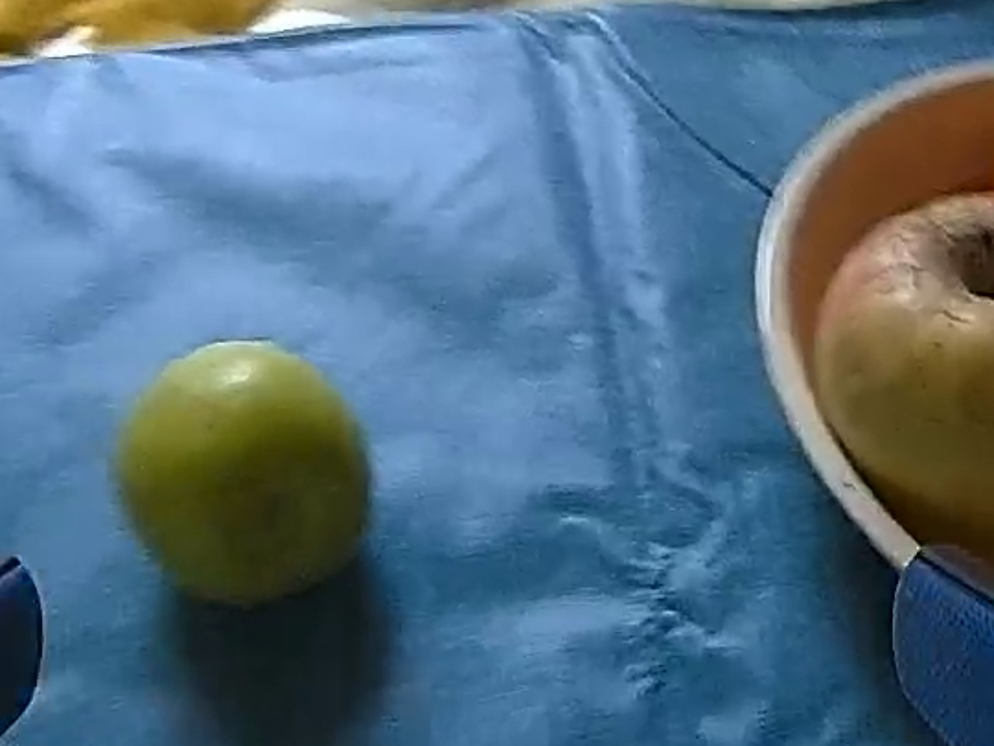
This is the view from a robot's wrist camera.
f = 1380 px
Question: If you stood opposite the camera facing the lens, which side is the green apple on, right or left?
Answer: right

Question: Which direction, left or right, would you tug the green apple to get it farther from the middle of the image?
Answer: left

